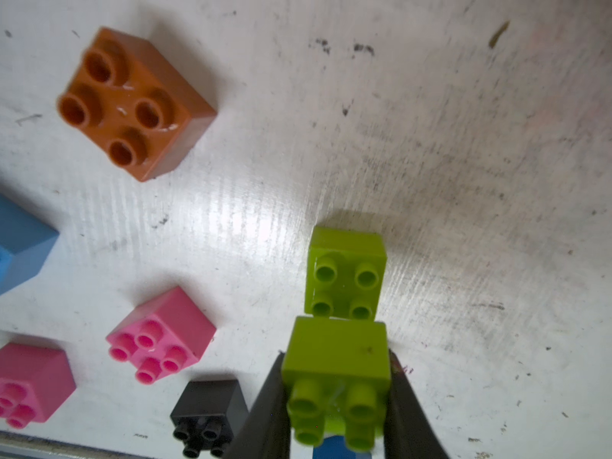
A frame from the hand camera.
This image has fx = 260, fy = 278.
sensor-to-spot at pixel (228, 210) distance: 0.12 metres.
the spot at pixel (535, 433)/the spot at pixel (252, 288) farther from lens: The spot at pixel (535, 433).
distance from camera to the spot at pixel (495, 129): 0.09 metres.
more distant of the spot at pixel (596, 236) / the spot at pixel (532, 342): The spot at pixel (532, 342).
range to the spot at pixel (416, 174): 0.10 metres.
